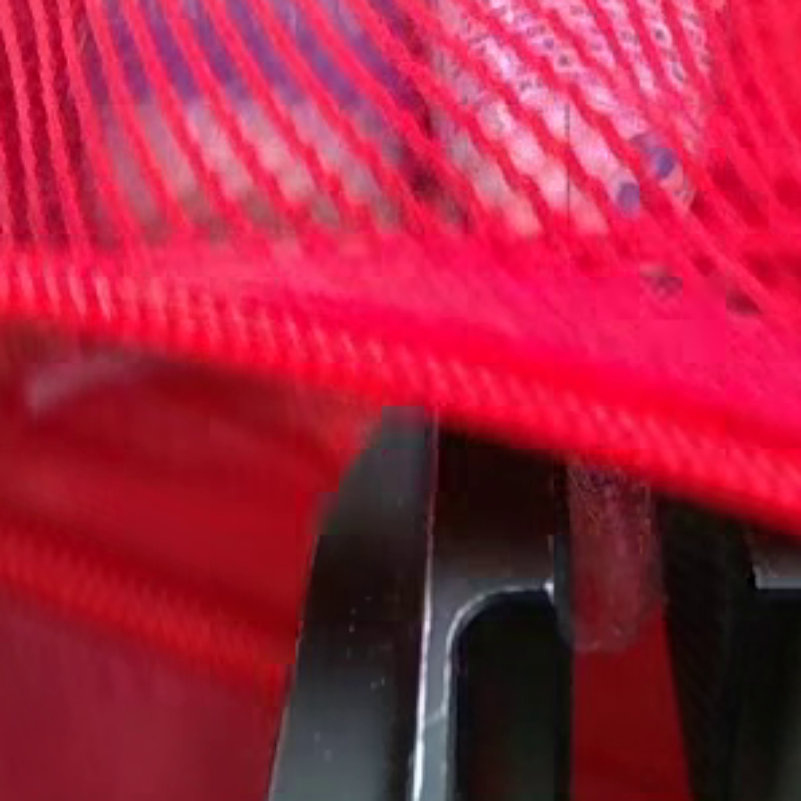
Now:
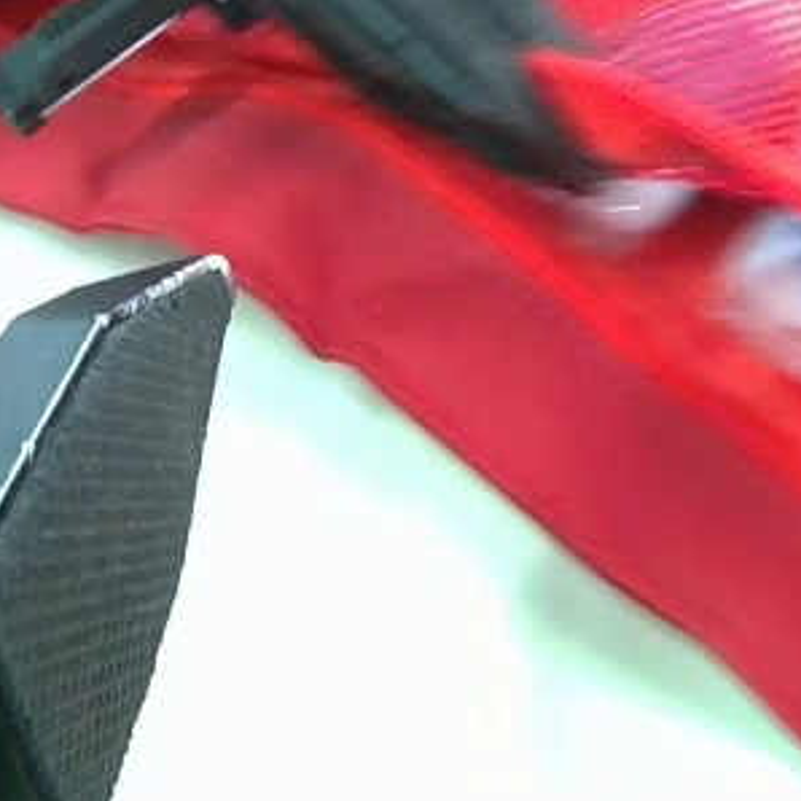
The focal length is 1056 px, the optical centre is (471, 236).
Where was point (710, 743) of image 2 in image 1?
out of view
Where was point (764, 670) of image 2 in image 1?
out of view
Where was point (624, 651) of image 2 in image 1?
out of view
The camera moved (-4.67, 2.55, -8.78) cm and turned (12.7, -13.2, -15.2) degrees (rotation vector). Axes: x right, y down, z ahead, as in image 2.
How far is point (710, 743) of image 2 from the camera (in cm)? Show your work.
In image 1: out of view, so can't triangulate
Estimated depth ≈ 15.2 cm
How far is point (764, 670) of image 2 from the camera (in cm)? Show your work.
In image 1: out of view, so can't triangulate
Estimated depth ≈ 15.6 cm
